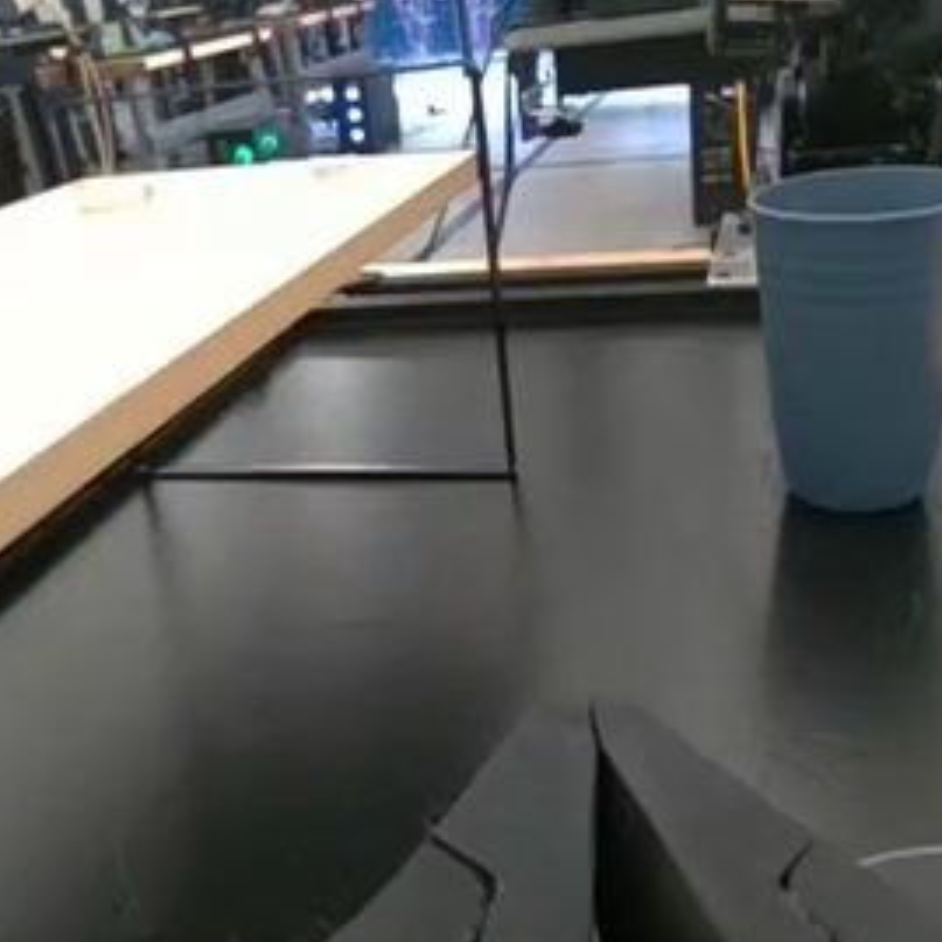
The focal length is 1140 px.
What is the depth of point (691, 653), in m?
0.390
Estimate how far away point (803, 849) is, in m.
0.073
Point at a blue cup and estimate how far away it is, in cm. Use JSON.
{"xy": [870, 232], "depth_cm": 39.3}
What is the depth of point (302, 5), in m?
5.255
